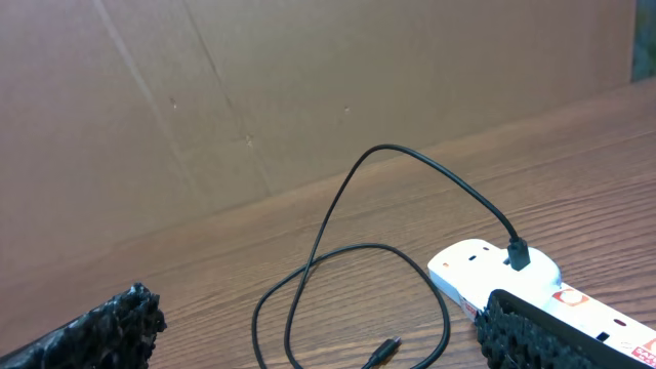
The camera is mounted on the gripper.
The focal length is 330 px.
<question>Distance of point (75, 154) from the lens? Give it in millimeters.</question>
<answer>639</answer>
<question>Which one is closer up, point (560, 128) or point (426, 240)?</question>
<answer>point (426, 240)</answer>
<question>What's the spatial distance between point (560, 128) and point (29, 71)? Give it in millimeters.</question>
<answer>894</answer>
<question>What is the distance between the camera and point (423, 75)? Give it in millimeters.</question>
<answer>563</answer>
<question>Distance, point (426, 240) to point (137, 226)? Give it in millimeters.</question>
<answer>603</answer>
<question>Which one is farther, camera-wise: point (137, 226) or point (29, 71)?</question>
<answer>point (137, 226)</answer>
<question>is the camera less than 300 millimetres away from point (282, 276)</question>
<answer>nope</answer>
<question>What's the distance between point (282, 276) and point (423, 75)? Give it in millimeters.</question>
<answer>400</answer>
